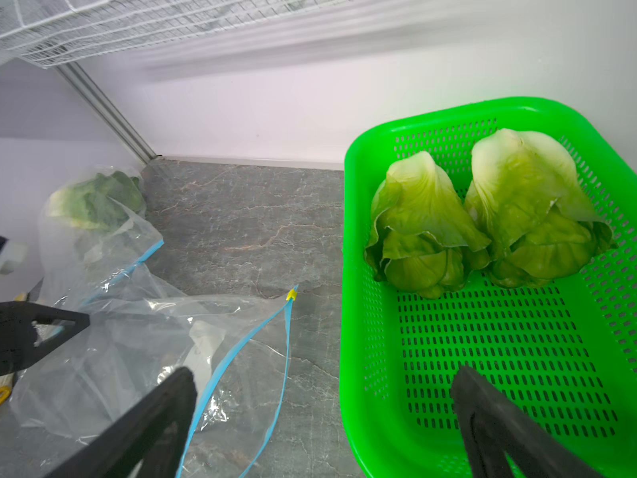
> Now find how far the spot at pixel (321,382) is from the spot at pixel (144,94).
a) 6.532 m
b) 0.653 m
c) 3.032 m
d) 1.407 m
b) 0.653 m
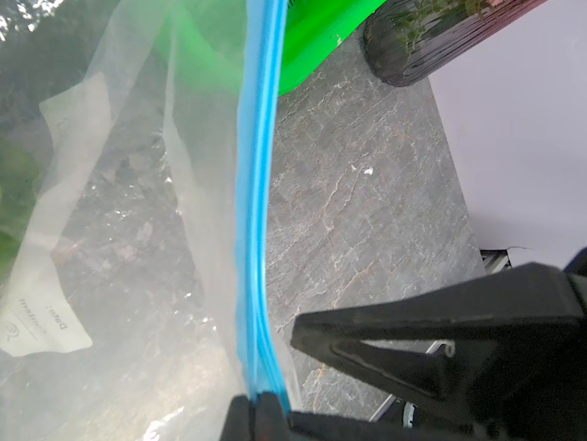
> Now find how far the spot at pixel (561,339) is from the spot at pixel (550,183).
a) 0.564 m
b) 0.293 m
a) 0.564 m
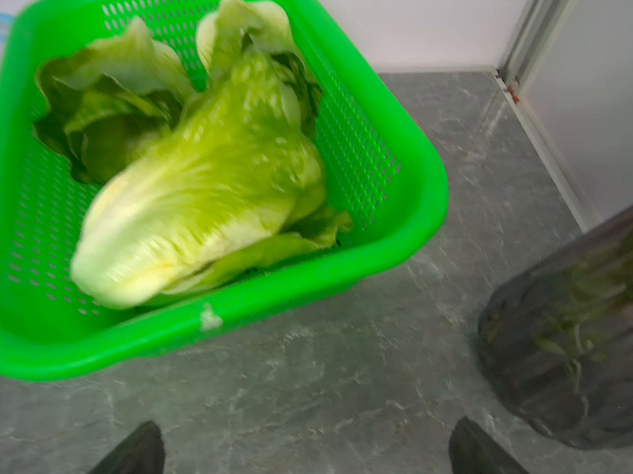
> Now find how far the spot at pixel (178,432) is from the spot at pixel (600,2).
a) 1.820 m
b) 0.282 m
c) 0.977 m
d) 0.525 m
d) 0.525 m
